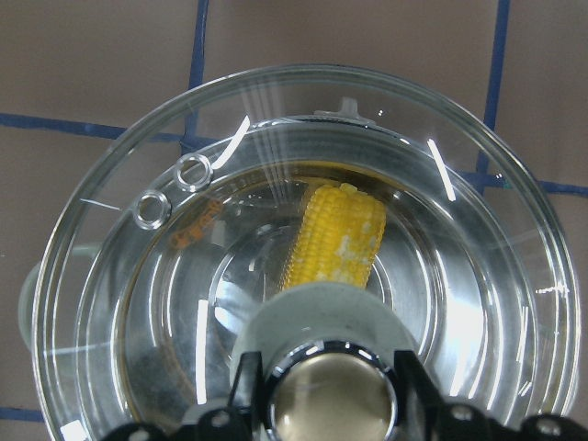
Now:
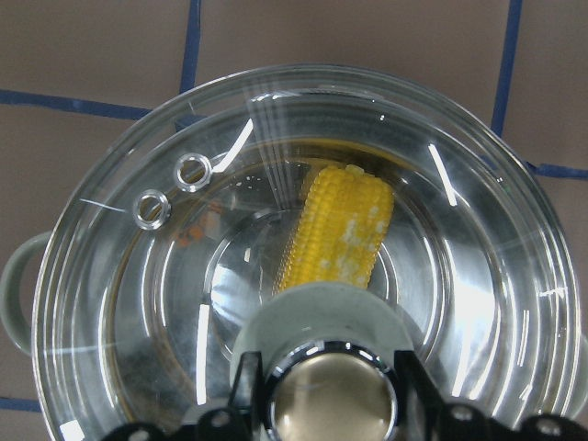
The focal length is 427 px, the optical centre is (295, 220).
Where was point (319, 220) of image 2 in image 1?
[315, 235]
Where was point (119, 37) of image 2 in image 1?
[128, 65]
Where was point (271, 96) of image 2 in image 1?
[269, 122]
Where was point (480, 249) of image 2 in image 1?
[468, 261]
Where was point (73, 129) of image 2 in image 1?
[85, 151]
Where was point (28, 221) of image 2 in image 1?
[40, 239]
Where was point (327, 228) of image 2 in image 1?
[323, 243]
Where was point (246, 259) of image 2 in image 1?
[248, 273]
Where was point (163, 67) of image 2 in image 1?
[170, 93]
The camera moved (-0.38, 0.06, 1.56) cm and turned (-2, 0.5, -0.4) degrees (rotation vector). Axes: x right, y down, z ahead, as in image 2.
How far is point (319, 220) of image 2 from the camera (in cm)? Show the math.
Match in image 1: (315, 235)
Lens distortion: small
With the camera's turn undone = (315, 235) rotated by (2, -0.5, 0.4) degrees = (311, 220)
Parallax in x = 311 - 319 = -8 px, too small to triangulate
Depth: about 24.1 cm
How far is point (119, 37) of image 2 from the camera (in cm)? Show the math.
Match in image 1: (128, 65)
Lens distortion: small
With the camera's turn undone = (128, 65) rotated by (2, -0.5, 0.4) degrees = (123, 46)
Parallax in y = 46 - 37 = 9 px, too small to triangulate
Depth: about 31.0 cm
